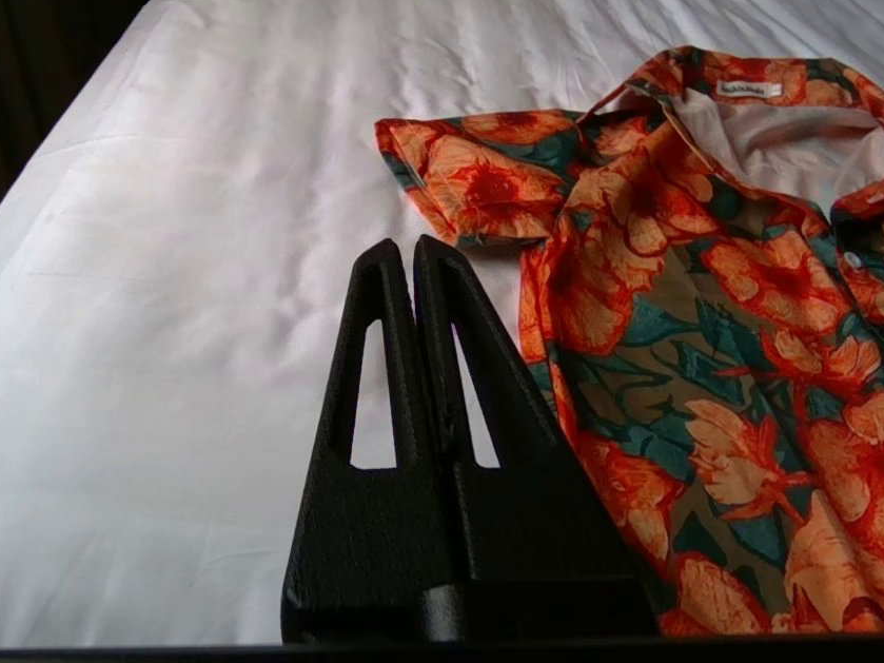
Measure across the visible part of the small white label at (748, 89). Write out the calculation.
Real span ≈ 6.1 cm
Opposite edges: (718, 89), (782, 89)
Apparent span = 782 − 718 = 64 px
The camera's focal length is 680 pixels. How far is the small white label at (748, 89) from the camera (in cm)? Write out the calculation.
Distance from the camera = focal length × real span / apparent span = 680 × 6.1 / 64 = 64.8 cm
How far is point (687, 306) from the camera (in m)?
0.421
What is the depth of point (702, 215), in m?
0.494
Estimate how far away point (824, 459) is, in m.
0.344
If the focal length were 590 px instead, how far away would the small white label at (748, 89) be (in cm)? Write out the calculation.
Distance from the camera = focal length × real span / apparent span = 590 × 6.1 / 64 = 56.2 cm
